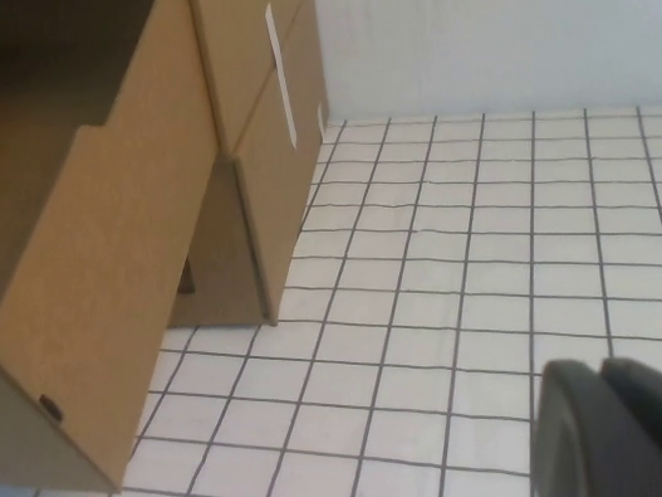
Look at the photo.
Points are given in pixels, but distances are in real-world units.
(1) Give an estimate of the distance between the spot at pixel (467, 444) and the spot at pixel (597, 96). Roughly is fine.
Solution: ~0.45 meters.
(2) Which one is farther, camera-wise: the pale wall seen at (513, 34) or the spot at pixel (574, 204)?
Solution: The pale wall seen at (513, 34).
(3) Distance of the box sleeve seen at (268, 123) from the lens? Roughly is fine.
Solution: ~0.56 meters.
